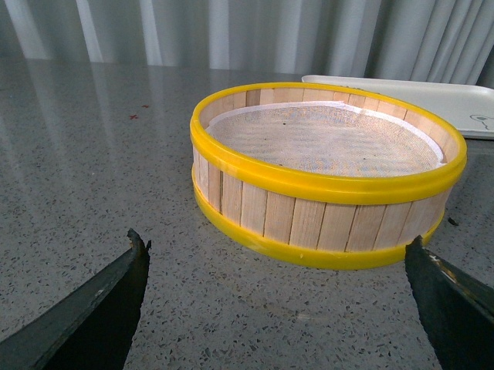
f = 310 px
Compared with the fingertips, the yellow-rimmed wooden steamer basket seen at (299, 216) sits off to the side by 0.9 inches to the right.
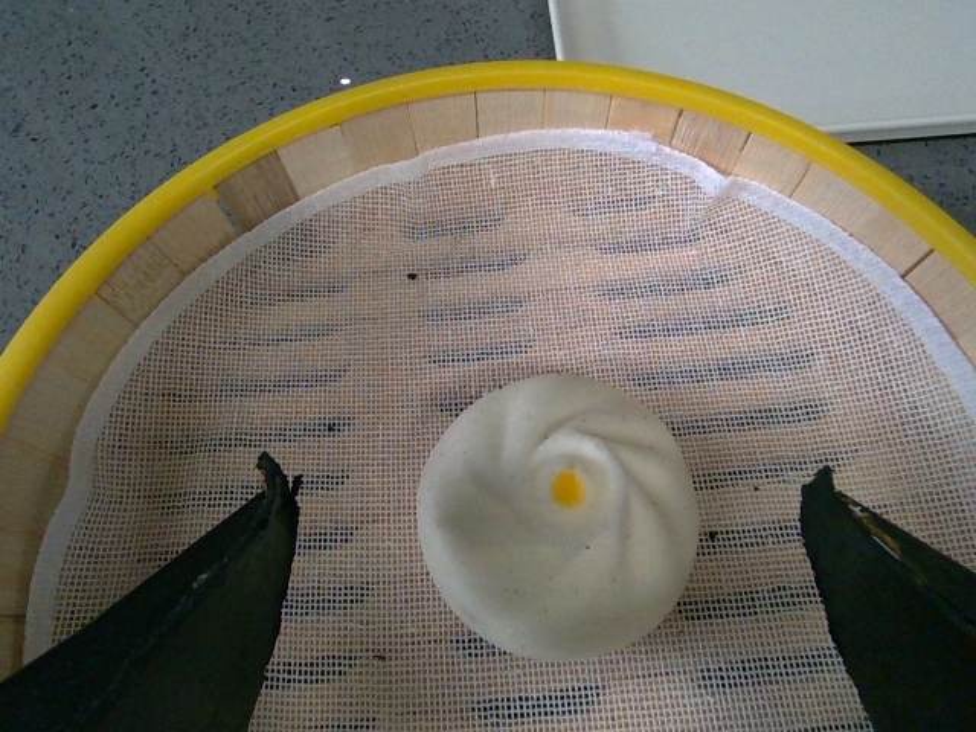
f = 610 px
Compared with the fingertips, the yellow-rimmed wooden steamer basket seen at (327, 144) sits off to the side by 1.9 inches to the left.
